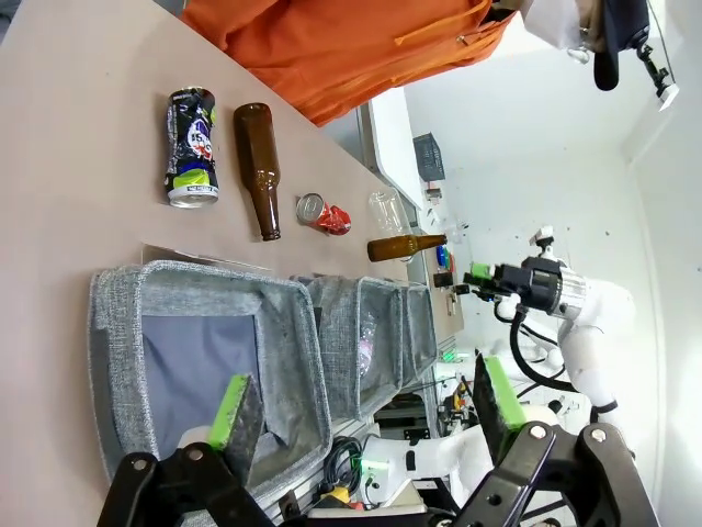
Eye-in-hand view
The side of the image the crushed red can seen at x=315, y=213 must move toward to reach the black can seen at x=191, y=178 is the left.
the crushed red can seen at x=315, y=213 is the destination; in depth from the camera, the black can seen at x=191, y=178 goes farther
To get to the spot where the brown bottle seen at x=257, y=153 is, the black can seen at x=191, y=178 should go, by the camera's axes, 1.6 in right, 2.4 in up and 4.9 in forward.
